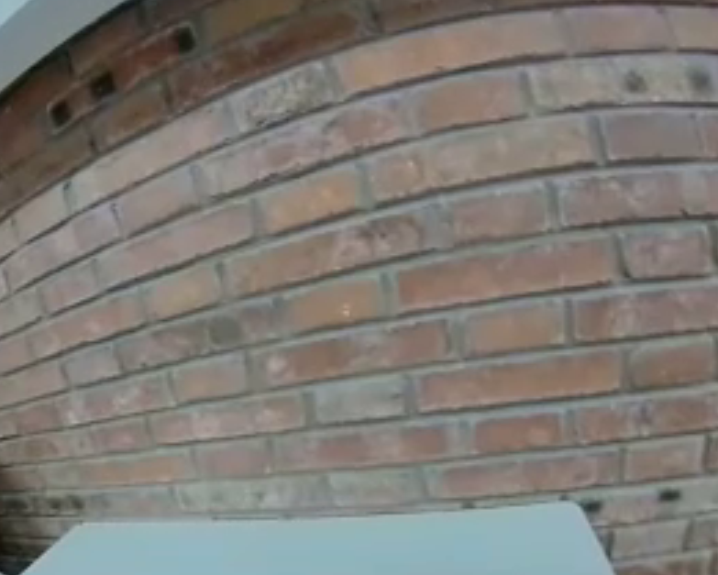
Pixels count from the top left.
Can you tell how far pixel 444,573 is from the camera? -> I'd estimate 14 inches.
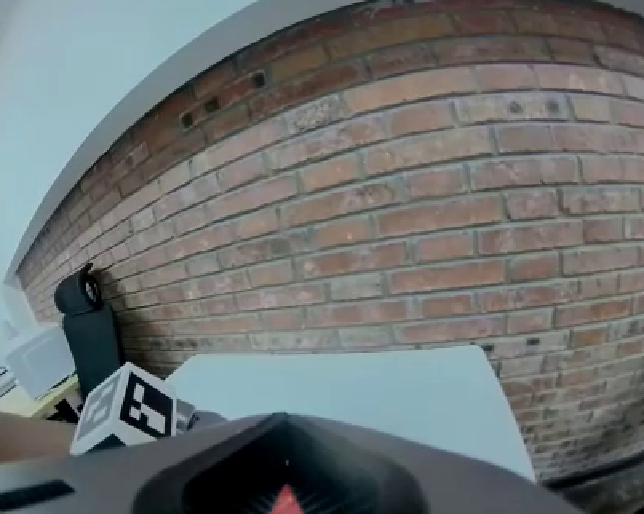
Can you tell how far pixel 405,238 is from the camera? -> I'd estimate 17 inches.
